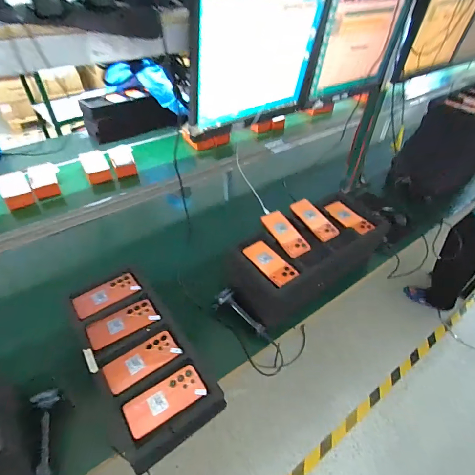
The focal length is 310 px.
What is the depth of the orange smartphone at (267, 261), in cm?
86.4
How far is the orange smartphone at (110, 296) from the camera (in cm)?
88.3
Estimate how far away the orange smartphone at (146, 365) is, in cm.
75.2
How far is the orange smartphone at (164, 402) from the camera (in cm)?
68.7
